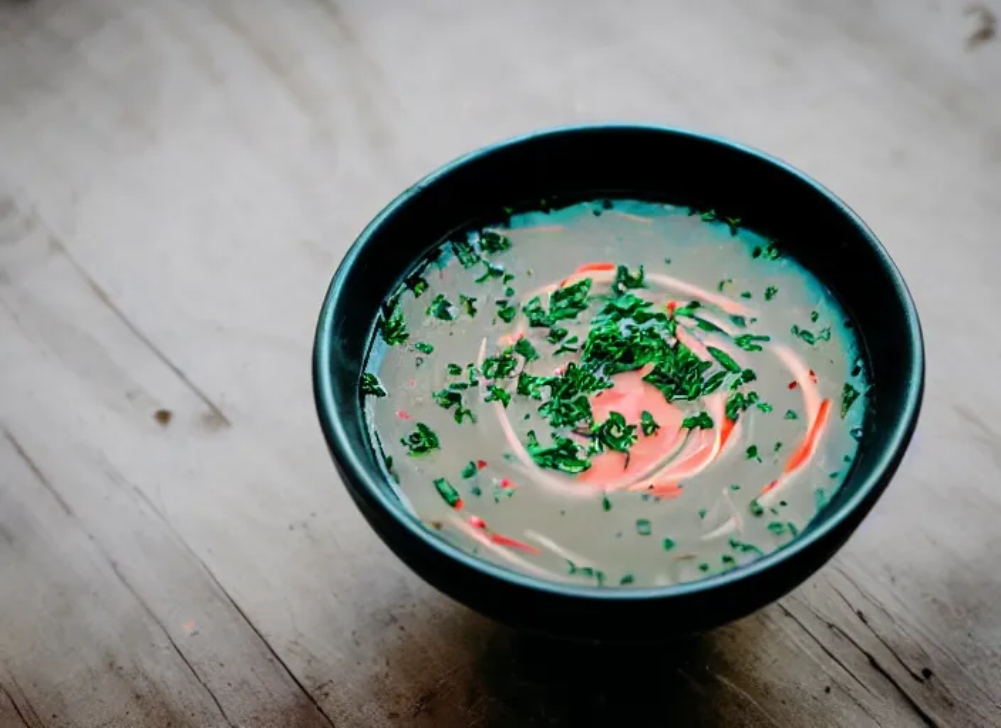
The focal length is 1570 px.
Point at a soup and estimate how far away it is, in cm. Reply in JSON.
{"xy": [616, 393], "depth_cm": 40.9}
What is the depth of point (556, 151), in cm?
43.1
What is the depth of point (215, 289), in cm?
53.4
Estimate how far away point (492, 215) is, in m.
0.441
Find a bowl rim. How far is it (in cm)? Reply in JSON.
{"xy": [595, 592], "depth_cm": 34.3}
